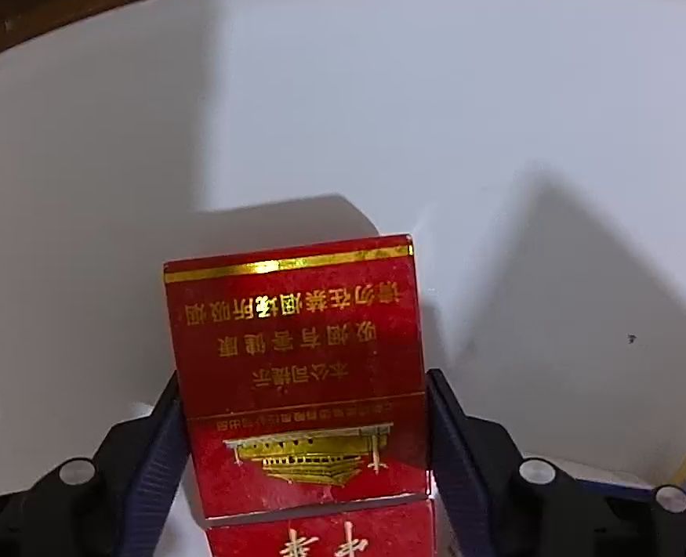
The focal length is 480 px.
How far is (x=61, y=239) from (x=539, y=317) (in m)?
0.142

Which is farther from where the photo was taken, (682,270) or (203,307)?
(682,270)

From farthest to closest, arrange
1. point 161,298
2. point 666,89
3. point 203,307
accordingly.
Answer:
point 666,89 → point 161,298 → point 203,307

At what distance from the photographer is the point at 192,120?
0.123 m

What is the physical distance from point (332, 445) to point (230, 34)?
0.115 m

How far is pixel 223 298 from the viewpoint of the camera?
100 millimetres

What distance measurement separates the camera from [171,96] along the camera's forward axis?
122 mm

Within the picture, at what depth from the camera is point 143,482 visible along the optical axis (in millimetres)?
75

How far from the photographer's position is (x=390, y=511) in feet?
0.342

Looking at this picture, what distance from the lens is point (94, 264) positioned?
0.121 m

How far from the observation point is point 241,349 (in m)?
0.100

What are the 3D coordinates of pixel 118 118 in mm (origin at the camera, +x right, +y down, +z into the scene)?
(-63, -45, 121)

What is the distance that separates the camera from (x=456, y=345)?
0.439 feet

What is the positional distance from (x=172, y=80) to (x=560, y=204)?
0.399 feet

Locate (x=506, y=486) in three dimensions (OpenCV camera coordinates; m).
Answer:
(0.029, 0.037, 0.076)

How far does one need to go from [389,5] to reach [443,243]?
7.5 cm

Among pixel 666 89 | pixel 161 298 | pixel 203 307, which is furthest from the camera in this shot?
pixel 666 89

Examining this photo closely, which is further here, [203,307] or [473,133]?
[473,133]

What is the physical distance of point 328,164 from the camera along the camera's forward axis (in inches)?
5.06

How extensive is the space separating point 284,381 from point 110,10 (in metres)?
0.122

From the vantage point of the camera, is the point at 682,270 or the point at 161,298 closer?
the point at 161,298

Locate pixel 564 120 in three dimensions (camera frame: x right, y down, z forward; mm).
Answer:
(72, -50, 137)

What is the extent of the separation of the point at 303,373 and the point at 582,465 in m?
0.103
